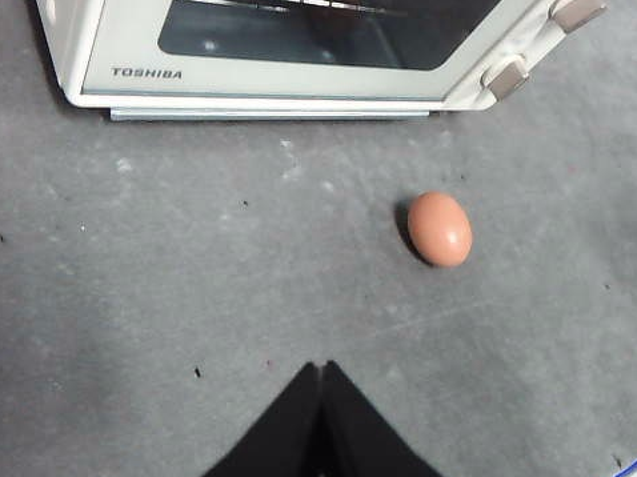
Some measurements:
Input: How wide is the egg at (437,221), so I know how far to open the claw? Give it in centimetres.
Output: Roughly 4.7 cm
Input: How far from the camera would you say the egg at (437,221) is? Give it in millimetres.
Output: Roughly 446 mm
